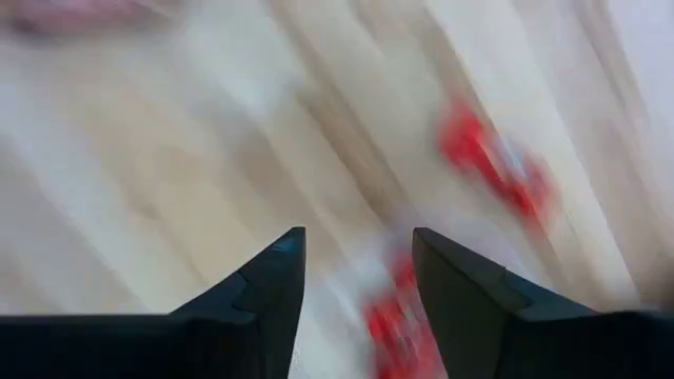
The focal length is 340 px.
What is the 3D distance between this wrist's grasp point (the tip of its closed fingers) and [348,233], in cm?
12.7

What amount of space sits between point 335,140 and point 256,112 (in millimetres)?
53

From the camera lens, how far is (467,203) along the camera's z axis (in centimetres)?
23.8

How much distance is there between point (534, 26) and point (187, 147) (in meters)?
0.23

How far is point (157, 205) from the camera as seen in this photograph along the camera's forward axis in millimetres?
221

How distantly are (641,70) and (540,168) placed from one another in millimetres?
91

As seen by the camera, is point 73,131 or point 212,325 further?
point 73,131

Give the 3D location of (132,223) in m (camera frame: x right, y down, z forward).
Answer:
(-0.134, 0.021, 0.222)

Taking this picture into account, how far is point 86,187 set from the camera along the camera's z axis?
0.21 metres

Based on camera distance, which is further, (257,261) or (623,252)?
(623,252)

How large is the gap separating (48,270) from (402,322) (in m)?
0.25

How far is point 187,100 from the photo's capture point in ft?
0.68

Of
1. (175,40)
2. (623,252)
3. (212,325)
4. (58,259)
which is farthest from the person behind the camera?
(623,252)

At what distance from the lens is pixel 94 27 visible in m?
0.19

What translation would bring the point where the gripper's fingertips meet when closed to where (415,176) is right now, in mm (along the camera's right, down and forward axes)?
(43, -29, 121)

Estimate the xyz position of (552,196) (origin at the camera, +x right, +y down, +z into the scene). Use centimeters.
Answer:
(15.4, 0.4, 24.2)

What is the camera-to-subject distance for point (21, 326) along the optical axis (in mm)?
34

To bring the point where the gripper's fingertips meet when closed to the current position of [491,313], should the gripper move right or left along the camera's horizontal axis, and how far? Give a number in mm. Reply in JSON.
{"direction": "right", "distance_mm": 20}

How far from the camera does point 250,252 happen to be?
233 mm

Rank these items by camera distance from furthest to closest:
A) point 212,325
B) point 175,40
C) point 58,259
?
point 58,259 > point 175,40 > point 212,325

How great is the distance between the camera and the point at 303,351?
253mm

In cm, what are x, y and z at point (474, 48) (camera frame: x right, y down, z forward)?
(8.7, -9.0, 21.5)

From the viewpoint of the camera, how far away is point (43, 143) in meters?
0.21

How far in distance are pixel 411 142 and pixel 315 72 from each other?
0.250 ft

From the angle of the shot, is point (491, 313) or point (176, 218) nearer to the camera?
point (491, 313)

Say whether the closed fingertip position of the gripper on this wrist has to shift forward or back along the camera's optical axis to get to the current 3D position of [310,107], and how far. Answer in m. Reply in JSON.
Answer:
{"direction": "forward", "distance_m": 0.106}
